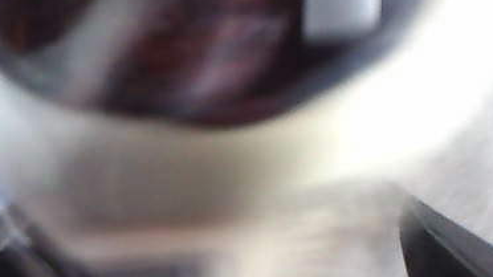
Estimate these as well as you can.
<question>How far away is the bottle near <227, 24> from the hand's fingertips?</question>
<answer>Looks like 6.9 in.</answer>
